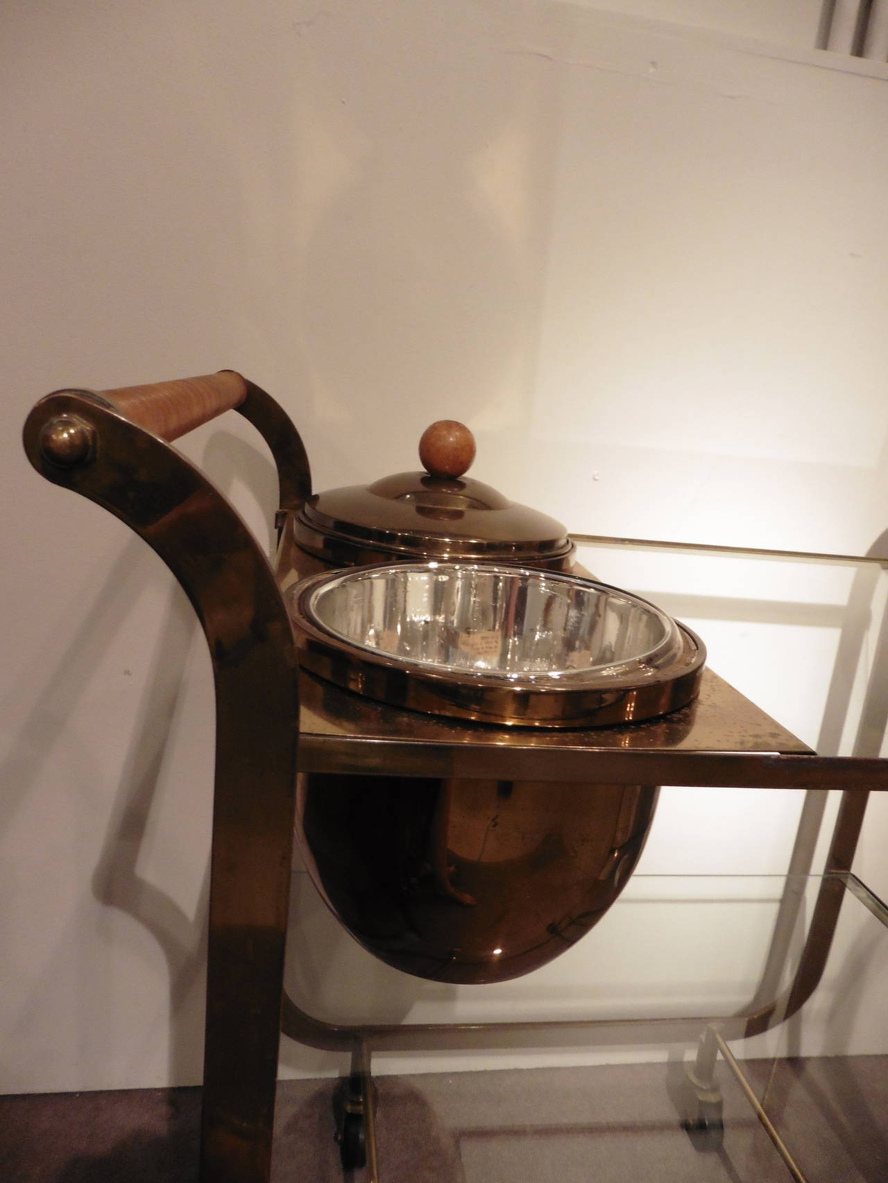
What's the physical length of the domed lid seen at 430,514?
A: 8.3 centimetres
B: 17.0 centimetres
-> B
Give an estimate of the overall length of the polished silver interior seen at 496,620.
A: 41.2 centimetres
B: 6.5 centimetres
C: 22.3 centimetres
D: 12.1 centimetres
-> C
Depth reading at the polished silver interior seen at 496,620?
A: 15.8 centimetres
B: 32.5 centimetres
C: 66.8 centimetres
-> C
